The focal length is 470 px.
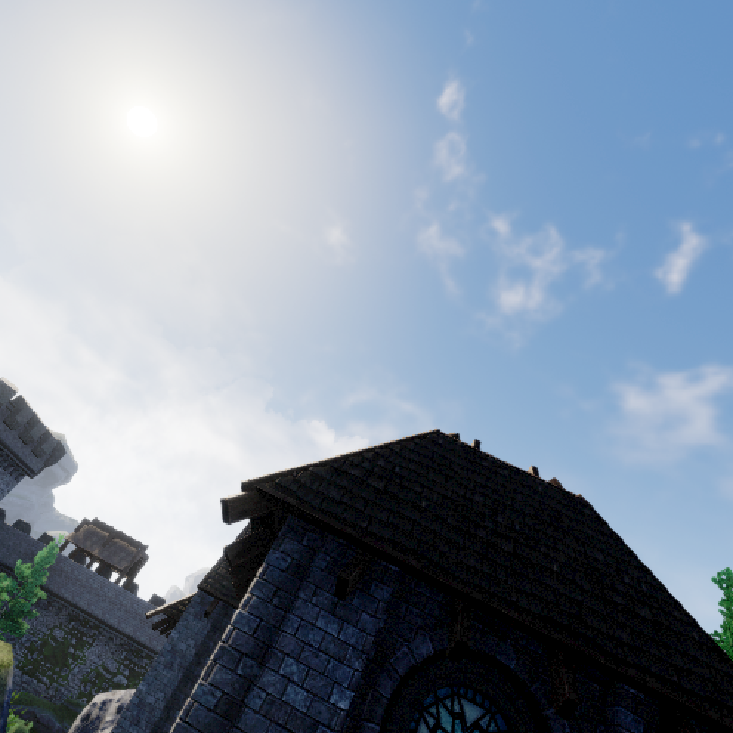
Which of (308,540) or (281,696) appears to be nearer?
(281,696)

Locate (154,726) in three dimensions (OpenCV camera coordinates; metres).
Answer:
(-6.21, 10.60, 14.01)

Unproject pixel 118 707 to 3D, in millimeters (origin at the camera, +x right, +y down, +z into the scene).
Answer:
(-10429, 14430, 20131)

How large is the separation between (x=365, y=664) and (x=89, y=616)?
43874 millimetres

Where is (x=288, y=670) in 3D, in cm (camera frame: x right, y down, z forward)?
(-83, 327, 511)

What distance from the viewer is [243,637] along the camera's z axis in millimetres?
5384

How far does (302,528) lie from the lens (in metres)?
6.17

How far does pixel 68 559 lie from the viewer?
40.9 meters

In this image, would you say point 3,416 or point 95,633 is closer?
point 3,416

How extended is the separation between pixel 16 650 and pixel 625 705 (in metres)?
47.6

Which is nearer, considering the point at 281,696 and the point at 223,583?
the point at 281,696

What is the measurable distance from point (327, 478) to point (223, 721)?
112 inches

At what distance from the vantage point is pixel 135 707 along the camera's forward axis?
14035 millimetres

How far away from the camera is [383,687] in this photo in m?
5.38

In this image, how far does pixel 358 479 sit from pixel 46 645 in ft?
147

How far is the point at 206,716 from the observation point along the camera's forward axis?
4.94m

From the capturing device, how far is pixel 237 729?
4767 millimetres

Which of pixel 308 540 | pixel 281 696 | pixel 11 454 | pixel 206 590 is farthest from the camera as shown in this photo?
pixel 11 454

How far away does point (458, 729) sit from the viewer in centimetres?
555

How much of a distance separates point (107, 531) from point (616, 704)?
1935 inches

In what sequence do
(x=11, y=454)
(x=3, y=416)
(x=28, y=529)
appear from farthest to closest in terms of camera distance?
1. (x=28, y=529)
2. (x=11, y=454)
3. (x=3, y=416)

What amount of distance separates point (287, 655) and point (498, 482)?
4.56 m

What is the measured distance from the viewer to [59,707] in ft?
106
